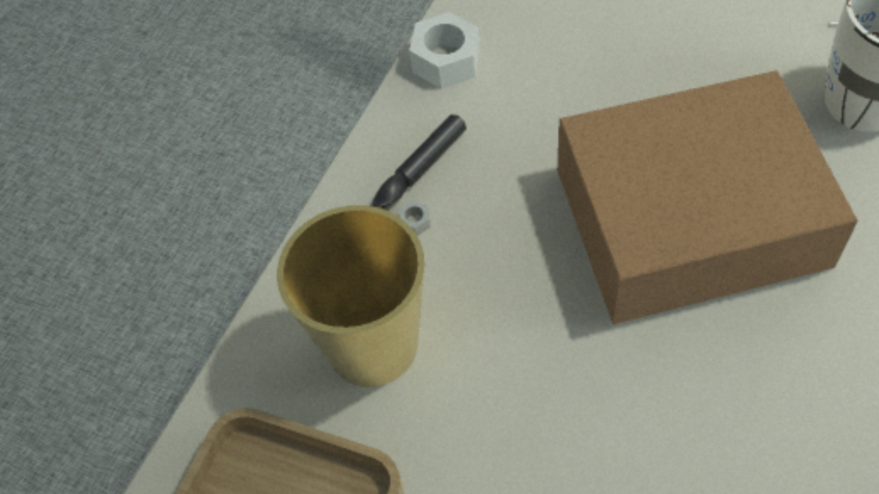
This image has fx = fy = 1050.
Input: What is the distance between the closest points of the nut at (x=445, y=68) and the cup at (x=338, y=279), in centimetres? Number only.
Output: 14.4
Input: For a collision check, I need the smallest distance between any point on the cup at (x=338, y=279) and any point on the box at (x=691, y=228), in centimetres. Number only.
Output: 9.2
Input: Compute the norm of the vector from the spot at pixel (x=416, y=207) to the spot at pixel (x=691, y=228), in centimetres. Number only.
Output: 15.4
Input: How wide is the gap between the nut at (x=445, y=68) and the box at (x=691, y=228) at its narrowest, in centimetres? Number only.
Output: 8.4
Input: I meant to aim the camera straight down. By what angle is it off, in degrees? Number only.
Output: 31
